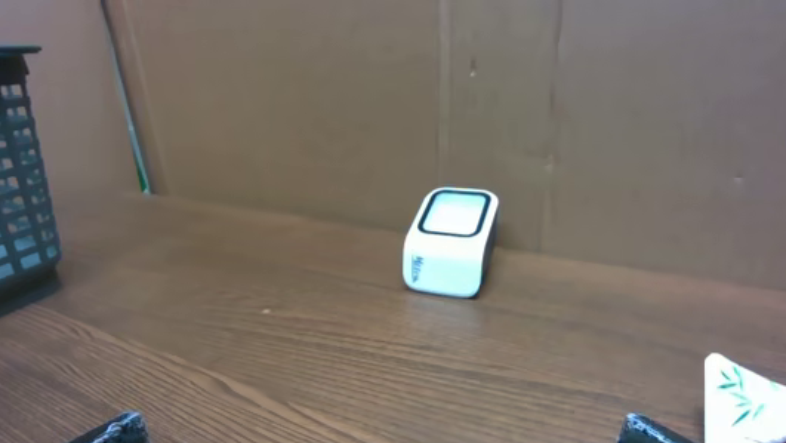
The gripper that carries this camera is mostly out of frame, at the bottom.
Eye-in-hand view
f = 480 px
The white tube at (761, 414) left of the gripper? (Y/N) N
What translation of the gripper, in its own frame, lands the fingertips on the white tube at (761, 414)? right by 9.5 inches, then down by 5.5 inches, then forward by 6.5 inches
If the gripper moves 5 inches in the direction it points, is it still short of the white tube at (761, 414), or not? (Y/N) Y
